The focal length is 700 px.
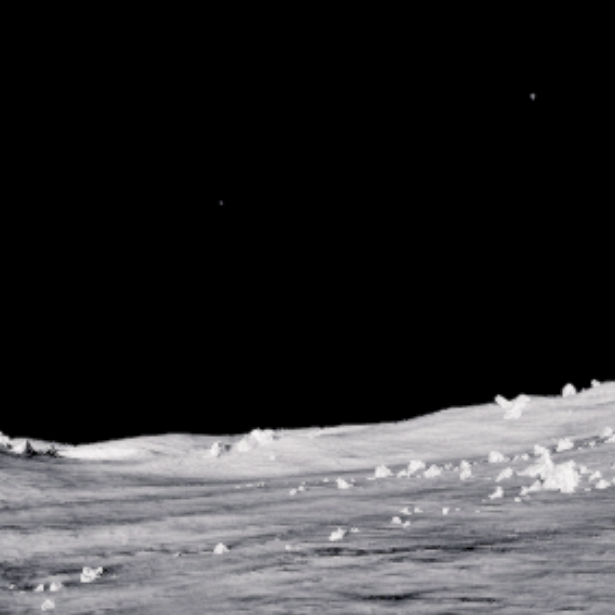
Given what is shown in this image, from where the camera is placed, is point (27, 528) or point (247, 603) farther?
point (27, 528)

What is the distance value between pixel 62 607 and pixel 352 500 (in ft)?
77.8

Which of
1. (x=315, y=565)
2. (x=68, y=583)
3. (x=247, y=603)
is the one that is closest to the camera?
(x=247, y=603)

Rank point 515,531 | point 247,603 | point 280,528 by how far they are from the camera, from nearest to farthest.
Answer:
point 247,603 → point 515,531 → point 280,528

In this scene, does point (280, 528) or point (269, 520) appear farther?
point (269, 520)

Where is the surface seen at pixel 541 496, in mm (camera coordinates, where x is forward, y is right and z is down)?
(31573, 11377, 9306)

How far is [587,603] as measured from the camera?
36.3ft

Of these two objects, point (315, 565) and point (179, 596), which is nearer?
point (179, 596)

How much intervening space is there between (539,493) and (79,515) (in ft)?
92.2

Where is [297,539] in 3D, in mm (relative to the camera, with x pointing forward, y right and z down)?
(25111, -235, 8652)

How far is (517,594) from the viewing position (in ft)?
40.7

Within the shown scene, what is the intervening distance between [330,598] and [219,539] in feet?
47.7

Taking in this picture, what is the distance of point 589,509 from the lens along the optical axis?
24.5m

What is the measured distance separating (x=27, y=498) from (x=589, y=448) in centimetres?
4886

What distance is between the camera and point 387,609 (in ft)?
41.5

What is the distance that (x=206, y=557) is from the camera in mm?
23648

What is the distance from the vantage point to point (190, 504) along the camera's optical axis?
153 feet

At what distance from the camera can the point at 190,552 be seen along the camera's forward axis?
25241mm

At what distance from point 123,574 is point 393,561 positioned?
9259 millimetres

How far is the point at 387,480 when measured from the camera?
53.2 m

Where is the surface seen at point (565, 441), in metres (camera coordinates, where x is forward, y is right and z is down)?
(66.96, 26.55, 14.10)

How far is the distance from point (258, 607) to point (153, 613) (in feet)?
8.78

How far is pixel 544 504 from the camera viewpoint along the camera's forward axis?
27.7 meters
